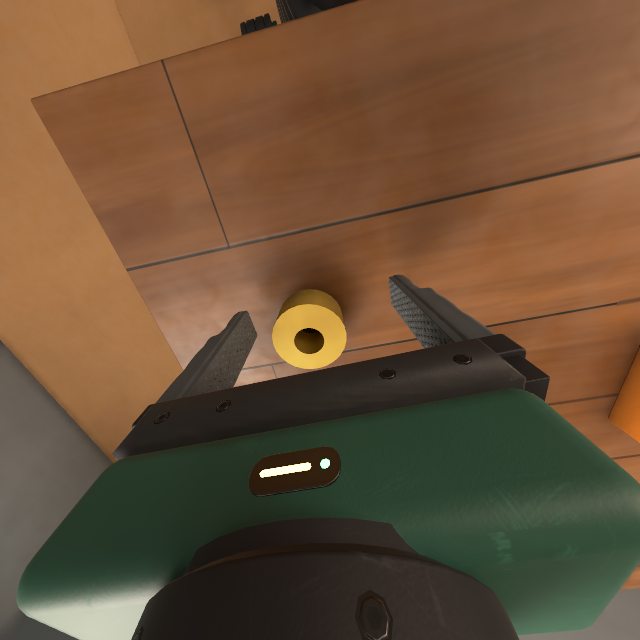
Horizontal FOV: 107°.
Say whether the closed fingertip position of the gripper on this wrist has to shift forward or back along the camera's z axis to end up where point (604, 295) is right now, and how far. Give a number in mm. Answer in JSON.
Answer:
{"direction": "forward", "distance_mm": 28}

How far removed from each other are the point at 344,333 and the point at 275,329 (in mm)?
55

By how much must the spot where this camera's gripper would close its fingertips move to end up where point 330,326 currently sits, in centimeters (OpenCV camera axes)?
(0.9, 1.5, -0.3)

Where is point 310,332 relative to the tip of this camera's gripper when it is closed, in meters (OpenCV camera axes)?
(-0.009, 0.021, 0.037)

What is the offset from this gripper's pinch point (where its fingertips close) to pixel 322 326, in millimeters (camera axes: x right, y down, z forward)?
(2, 15, -4)

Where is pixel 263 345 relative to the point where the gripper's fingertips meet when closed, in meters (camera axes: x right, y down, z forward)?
(-0.056, 0.035, 0.049)

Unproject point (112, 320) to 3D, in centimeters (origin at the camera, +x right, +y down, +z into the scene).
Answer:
(-89.5, 0.2, 101.5)

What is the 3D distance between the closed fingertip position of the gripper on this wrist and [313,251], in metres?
0.048

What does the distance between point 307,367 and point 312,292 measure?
6.4 centimetres

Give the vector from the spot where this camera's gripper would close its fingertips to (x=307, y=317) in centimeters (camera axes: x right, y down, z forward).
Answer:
(-0.9, 0.8, -0.6)

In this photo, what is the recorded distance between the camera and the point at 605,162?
17.0cm

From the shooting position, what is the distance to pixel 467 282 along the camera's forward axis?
0.681ft

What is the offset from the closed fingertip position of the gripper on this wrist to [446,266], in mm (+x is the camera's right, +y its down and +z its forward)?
(109, -36, 16)

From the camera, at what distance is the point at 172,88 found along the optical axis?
151mm

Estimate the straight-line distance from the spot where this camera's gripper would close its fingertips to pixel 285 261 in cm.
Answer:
5.1

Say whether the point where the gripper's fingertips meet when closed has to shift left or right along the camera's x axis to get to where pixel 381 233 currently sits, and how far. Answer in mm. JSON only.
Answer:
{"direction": "right", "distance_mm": 50}

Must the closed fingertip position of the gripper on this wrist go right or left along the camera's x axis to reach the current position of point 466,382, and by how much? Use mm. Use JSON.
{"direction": "right", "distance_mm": 36}

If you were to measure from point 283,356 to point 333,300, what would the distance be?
65 mm

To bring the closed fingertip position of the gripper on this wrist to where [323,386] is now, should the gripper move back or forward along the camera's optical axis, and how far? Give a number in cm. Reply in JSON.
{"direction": "back", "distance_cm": 11.6}

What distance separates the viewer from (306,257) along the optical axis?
0.197 meters
